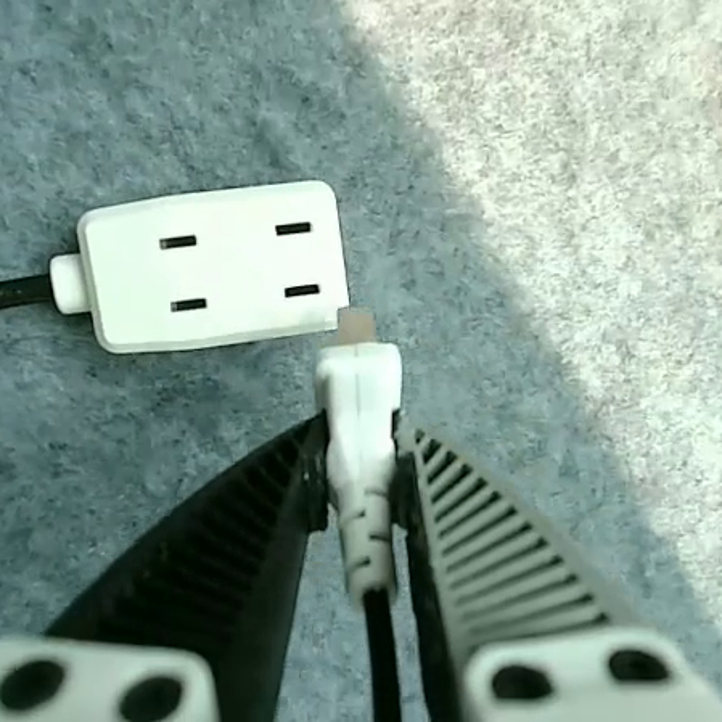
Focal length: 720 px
Not the length, the width: how wide is the white outlet socket @ (209, 264)? (in centimetres) Just the number. -> 3.0
Can you estimate how long the white outlet socket @ (209, 264) is? (in centimetres) Just the number. -> 5.9
Work out how far the white two-prong plug @ (361, 407) is from the white outlet socket @ (209, 264). (in centimetres) Just the number. -> 4.3
